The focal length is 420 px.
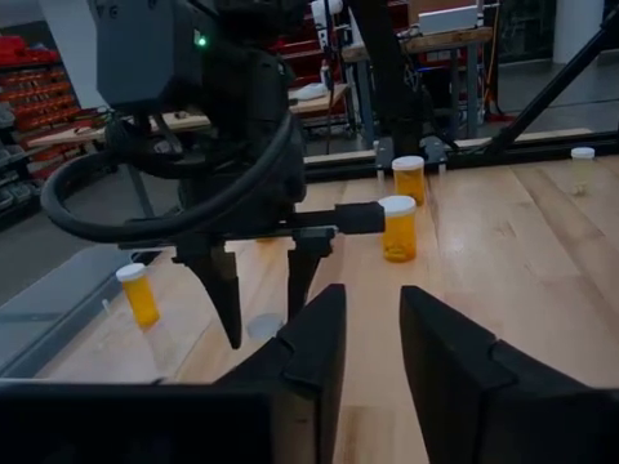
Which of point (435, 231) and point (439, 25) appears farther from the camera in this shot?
point (439, 25)

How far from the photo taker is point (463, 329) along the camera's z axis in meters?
0.076

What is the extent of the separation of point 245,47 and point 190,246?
13.3cm

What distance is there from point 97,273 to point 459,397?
1.592ft

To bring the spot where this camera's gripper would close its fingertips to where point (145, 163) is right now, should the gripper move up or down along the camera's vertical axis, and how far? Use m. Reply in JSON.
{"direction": "up", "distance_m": 0.058}

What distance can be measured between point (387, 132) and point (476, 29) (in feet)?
5.021

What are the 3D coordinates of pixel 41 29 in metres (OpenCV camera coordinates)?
(-2.472, -1.885, 4.064)

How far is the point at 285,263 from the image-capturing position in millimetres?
515

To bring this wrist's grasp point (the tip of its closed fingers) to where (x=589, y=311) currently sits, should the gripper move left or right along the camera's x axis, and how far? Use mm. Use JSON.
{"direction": "right", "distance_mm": 225}

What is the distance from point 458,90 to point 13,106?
3685mm

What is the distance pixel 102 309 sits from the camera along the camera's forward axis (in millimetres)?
487

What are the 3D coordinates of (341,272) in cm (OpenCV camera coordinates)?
(3.7, 4.6, 47.3)

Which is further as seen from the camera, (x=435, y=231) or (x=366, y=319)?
(x=435, y=231)

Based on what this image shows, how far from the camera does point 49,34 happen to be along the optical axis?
410.4 cm

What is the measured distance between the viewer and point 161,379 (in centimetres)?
36.5

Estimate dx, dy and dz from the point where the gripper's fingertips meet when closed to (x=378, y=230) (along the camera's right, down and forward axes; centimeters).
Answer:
(2.7, -2.1, 16.2)

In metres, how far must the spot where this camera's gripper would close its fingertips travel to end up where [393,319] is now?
0.287

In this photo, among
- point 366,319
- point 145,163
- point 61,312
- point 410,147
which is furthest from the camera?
point 410,147

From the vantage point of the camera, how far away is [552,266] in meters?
0.411

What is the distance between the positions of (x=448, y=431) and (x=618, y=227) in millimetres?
512

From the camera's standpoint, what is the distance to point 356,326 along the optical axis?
0.382m

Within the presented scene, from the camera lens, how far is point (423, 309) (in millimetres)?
87

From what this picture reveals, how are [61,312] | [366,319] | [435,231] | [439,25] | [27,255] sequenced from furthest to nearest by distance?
[27,255] > [439,25] > [435,231] > [61,312] > [366,319]

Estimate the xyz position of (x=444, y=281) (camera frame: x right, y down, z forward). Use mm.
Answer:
(139, 51, 420)

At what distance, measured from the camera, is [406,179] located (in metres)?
0.591

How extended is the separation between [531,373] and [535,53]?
5472mm

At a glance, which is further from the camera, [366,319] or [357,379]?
[366,319]
